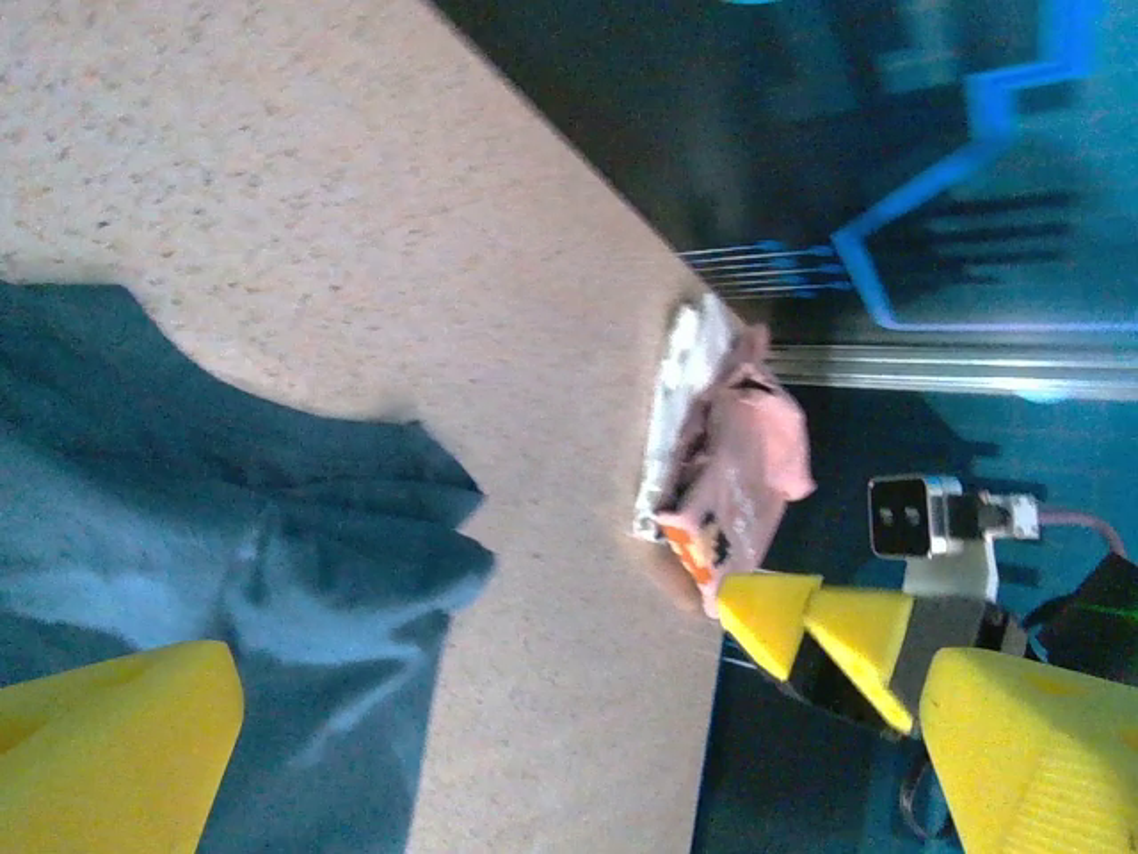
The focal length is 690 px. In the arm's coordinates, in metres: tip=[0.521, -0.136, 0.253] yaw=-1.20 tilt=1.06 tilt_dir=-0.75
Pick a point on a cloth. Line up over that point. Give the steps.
Cloth: at (184, 507)
Spot straight below the gripper: (26, 515)
Gap right in the picture ≈ 0.042 m
Gap up in the picture ≈ -0.003 m
Picture right, in the arm's axes = (cos(yaw), sin(yaw)) = (cos(-1.20), sin(-1.20)) = (0.362, -0.932)
Picture up, in the arm's axes = (-sin(yaw), cos(yaw)) = (0.932, 0.362)
Move = gap right · picture right + gap up · picture up = 0.042 · (0.362, -0.932) + (-0.003) · (0.932, 0.362) = (0.012, -0.040) m
Goal = tip + move = (0.521, -0.136) + (0.012, -0.040) = (0.533, -0.176) m
Distance to move = √(0.012² + (-0.040)²) = 0.042 m
Lined up already (within 0.02 m)? 0.042 ≥ 0.02, so no
